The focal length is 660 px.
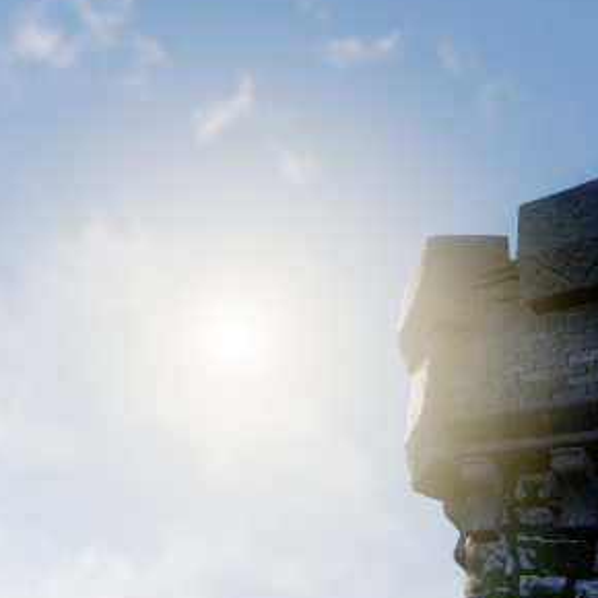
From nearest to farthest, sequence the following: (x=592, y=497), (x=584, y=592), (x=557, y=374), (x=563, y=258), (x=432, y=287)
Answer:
(x=584, y=592) < (x=592, y=497) < (x=557, y=374) < (x=563, y=258) < (x=432, y=287)

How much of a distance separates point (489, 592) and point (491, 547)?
501 millimetres

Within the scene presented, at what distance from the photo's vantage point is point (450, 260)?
430 inches

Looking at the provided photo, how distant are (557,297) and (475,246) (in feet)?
7.13

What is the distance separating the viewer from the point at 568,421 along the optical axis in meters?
8.35

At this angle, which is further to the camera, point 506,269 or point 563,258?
point 506,269

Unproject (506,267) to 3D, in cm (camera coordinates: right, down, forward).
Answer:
(289, -56, 1064)

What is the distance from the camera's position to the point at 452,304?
1029 cm

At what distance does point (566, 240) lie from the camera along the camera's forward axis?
9.47 meters

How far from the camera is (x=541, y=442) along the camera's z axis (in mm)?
8344

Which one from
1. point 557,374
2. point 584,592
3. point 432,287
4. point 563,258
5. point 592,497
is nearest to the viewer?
point 584,592

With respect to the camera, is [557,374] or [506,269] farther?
[506,269]

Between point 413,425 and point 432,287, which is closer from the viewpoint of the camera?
point 413,425

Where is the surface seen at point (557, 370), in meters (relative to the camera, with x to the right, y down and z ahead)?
(2.91, 0.76, 8.82)

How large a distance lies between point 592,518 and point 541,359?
78.1 inches

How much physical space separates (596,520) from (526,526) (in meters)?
0.75

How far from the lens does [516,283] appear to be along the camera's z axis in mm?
10206

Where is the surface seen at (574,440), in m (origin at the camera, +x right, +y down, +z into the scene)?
(2.82, 1.45, 8.16)

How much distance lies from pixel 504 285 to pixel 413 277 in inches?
65.7

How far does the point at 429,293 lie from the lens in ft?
33.9

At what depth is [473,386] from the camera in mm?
9328

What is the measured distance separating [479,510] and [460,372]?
1.83 m

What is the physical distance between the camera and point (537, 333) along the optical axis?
9.39m
